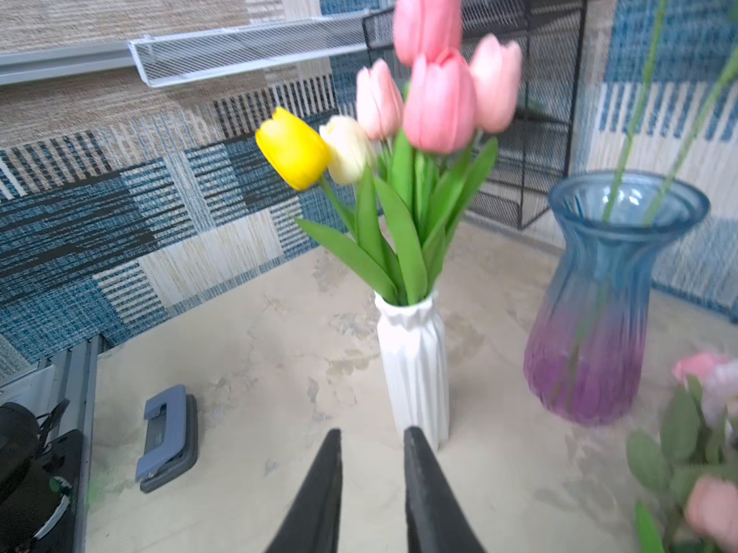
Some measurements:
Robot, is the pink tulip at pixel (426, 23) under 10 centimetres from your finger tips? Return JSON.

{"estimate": false}

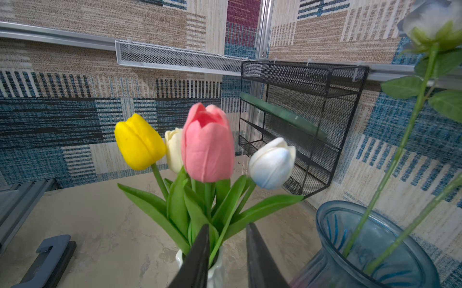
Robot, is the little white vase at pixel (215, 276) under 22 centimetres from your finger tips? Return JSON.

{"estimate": true}

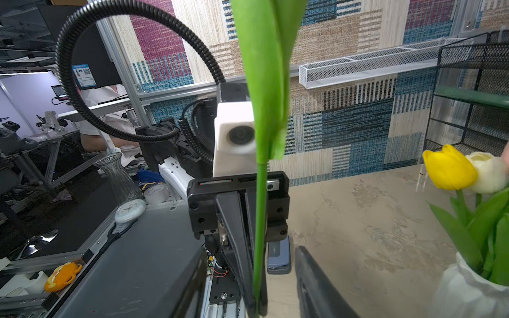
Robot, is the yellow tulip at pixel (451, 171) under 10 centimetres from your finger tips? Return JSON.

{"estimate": false}

